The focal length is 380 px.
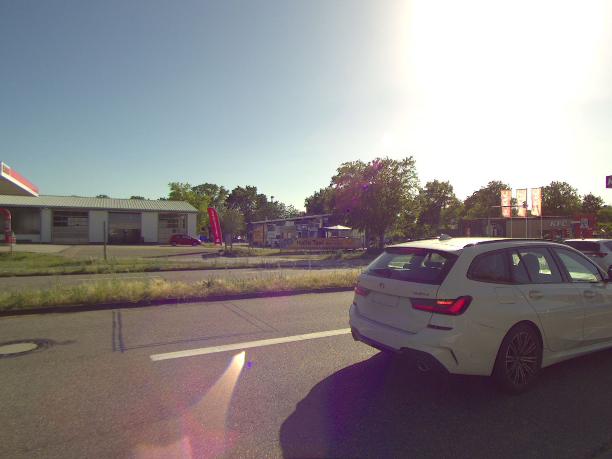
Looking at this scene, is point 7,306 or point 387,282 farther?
point 7,306

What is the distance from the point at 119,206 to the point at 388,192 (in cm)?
3627

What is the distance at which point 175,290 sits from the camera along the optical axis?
839cm

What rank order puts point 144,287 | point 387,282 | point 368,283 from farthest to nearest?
point 144,287
point 368,283
point 387,282

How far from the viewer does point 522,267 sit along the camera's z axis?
379 cm

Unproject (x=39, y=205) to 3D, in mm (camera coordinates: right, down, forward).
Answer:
(-32261, -2813, 48018)

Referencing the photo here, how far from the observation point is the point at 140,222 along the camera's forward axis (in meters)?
53.1

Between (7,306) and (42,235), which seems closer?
(7,306)

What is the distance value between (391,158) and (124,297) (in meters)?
28.5

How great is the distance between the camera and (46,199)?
5008 cm

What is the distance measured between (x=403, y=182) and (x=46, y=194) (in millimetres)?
50107

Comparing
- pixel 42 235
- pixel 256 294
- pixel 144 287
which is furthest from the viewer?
pixel 42 235

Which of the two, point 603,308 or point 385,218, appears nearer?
point 603,308

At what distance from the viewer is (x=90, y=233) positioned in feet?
165

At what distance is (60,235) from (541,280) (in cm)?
5627

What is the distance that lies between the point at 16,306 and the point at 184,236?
4414 cm

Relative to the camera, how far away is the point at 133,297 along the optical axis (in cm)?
790

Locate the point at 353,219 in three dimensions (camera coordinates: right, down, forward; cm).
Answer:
(411, -82, 3229)

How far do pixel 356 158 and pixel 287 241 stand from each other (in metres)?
9.47

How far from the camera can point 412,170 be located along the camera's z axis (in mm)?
32368

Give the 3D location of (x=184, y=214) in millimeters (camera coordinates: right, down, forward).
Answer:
(-17427, -2129, 55930)

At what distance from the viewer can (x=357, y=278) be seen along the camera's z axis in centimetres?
421

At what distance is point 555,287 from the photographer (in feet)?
12.6
